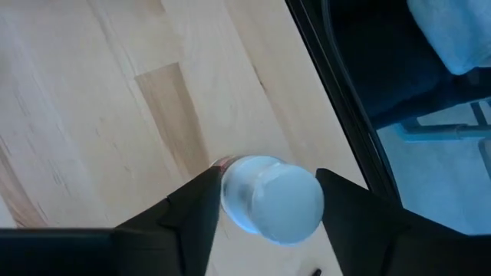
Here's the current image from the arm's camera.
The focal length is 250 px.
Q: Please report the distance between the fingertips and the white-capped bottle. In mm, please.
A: Around 27 mm to the white-capped bottle.
